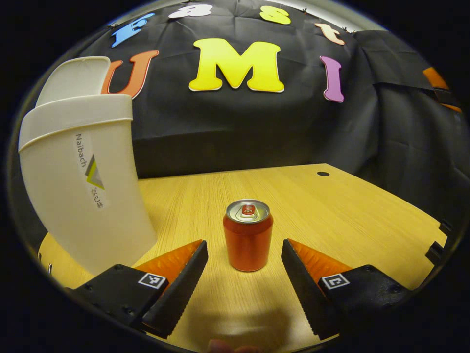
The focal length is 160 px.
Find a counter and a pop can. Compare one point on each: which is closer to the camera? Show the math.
Counter: at (342, 205), depth ≈ 35.1 cm
Pop can: at (247, 235), depth ≈ 16.0 cm
Compare the depths: 16.0 < 35.1
Closer to the camera: pop can
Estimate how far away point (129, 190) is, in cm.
17.8
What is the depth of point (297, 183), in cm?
48.5
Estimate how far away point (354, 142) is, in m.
0.656
